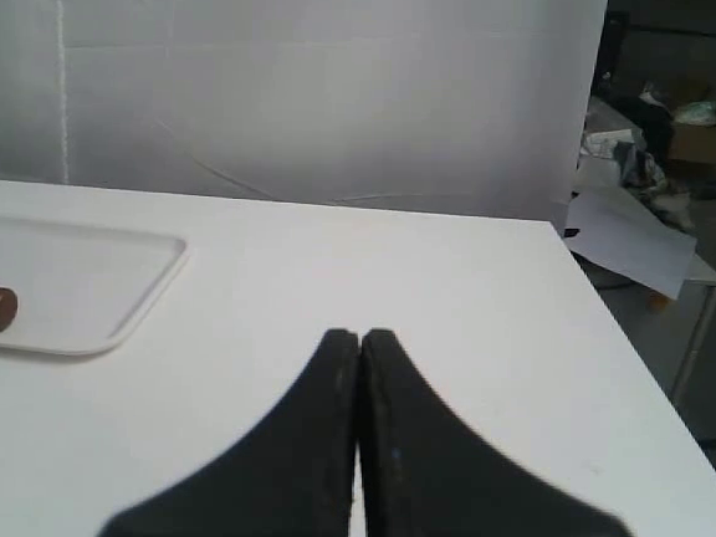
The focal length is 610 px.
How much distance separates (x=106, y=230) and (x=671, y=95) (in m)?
3.553

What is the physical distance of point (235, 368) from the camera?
44.4 cm

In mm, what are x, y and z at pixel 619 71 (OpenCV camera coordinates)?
(1456, -1099, 3399)

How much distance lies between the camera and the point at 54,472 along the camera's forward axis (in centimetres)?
35.3

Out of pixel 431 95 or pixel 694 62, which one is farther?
pixel 694 62

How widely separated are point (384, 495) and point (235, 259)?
537 mm

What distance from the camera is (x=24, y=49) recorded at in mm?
728

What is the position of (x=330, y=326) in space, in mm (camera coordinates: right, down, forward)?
(-23, 47, 501)

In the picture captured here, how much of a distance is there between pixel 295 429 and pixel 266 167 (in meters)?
0.744

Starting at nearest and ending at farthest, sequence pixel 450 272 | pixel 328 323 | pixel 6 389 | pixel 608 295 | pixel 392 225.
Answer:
1. pixel 6 389
2. pixel 328 323
3. pixel 450 272
4. pixel 392 225
5. pixel 608 295

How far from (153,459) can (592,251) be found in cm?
75.7

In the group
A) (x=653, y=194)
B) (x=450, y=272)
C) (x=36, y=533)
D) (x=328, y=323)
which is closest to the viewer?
(x=36, y=533)

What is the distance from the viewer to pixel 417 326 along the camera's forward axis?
0.512 metres

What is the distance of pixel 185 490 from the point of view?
0.210 feet

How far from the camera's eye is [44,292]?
0.507 meters

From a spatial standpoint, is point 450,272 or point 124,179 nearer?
point 450,272

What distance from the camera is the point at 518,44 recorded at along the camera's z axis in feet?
2.371

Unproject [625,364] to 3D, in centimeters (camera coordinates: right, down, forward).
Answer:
(20.9, 7.5, 48.9)

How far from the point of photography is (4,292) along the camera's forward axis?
45.2cm

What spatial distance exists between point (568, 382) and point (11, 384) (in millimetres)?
389

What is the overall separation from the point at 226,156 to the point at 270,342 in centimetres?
39.1

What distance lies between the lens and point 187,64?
2.441 feet
